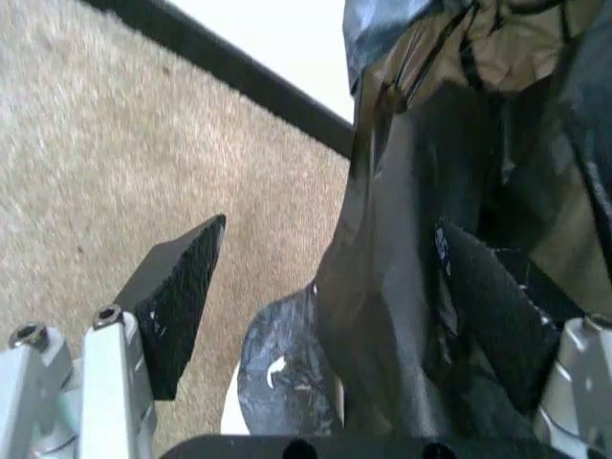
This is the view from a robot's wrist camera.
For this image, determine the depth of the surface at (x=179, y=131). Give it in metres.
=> The surface at (x=179, y=131) lies at roughly 0.395 m from the camera.
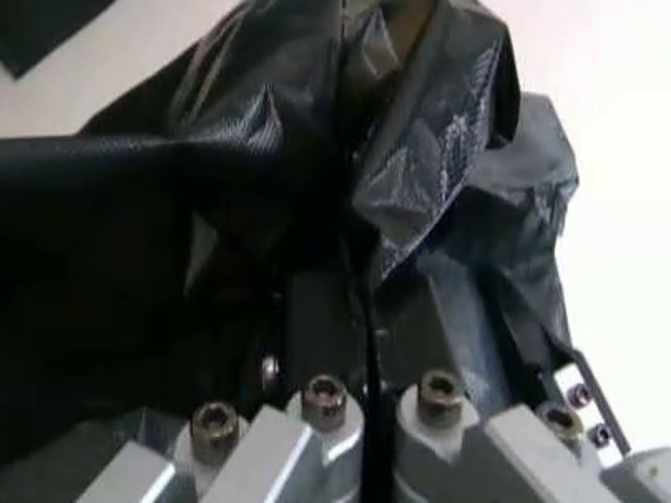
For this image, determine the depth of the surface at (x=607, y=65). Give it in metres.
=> The surface at (x=607, y=65) lies at roughly 0.678 m from the camera.
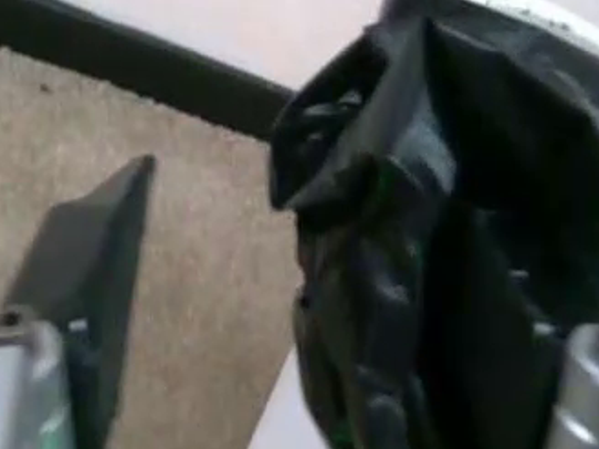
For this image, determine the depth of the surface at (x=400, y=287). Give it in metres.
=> The surface at (x=400, y=287) lies at roughly 0.117 m from the camera.
